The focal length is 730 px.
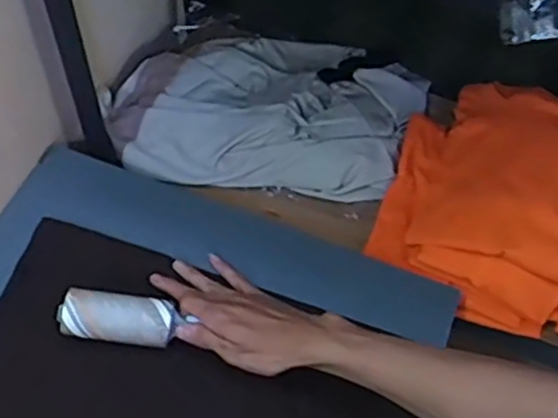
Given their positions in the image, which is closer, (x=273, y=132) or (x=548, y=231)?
(x=548, y=231)

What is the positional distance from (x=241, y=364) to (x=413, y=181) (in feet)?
1.163

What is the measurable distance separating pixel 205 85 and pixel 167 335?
0.389 metres

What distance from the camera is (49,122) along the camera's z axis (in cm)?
86.2

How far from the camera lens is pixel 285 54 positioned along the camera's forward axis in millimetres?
1052

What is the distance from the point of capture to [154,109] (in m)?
0.930

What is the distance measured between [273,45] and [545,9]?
0.661m

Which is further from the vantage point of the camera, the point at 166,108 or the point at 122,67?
the point at 122,67

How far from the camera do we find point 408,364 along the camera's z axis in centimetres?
61.1

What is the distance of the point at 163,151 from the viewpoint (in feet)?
3.017

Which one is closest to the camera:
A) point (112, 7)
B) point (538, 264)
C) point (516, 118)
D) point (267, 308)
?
point (267, 308)

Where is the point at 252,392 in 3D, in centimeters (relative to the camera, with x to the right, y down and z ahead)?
(-2.6, 18.1, 71.6)

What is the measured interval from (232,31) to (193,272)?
1.539 feet

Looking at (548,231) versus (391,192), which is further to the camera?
(391,192)

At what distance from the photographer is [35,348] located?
2.704 feet

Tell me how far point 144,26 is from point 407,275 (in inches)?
21.07

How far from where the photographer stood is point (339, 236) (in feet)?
2.876

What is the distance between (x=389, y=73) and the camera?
3.290 feet

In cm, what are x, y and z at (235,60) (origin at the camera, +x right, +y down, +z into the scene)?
(-6.1, -20.9, 102.7)

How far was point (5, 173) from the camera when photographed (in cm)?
83.2

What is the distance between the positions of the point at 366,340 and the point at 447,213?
0.816ft

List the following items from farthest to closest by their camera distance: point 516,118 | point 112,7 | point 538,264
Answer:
1. point 112,7
2. point 516,118
3. point 538,264

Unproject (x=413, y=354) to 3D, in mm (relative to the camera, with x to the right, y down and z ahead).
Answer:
(114, 124, 616)
